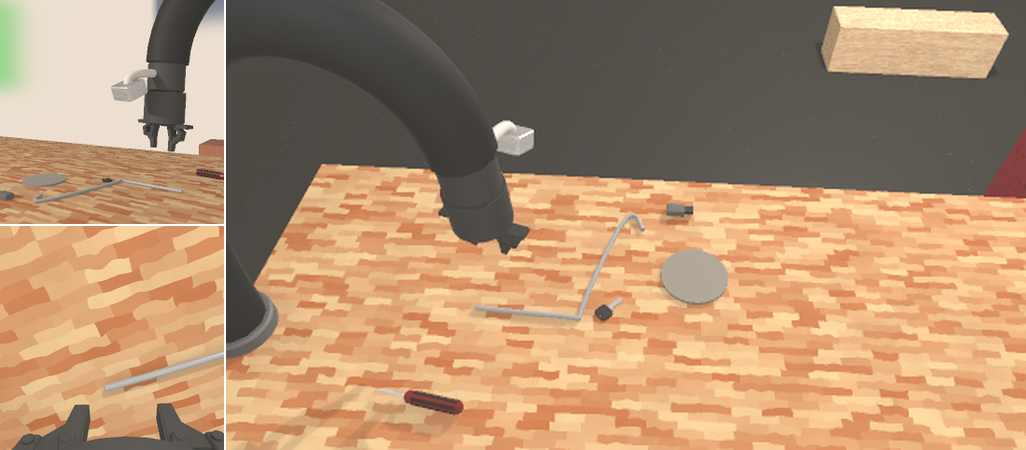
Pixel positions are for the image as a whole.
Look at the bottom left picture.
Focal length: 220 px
What is the depth value of pixel column 188, row 236 (millimeters)? Reply in plain English.
Answer:
From the lens, pixel column 188, row 236 is about 160 mm away.
Which is nearer to the camera, would you say: pixel column 26, row 389 or pixel column 63, row 259? Reply in plain English.
Answer:
Between pixel column 26, row 389 and pixel column 63, row 259, the one closer to the camera is pixel column 63, row 259.
Is it the case that pixel column 12, row 271 lies farther from the camera than pixel column 91, row 386? Answer yes or no.
Answer:
no
Need depth of pixel column 27, row 347 from the camera. Answer in millimeters. Reply in plain English.
Answer:
From the look of it, pixel column 27, row 347 is 192 mm from the camera.
